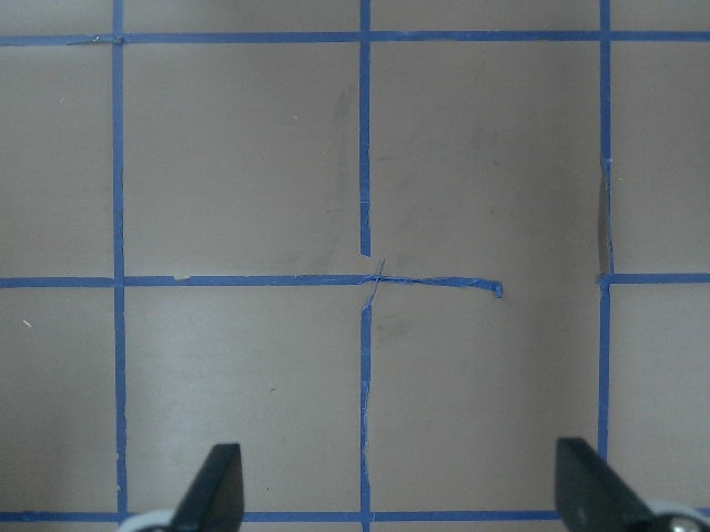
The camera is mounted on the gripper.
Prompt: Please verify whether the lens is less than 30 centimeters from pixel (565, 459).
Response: yes

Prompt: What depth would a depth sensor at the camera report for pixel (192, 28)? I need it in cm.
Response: 51

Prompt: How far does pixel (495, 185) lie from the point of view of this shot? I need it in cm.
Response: 51

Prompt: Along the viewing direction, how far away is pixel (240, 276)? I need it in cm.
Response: 52

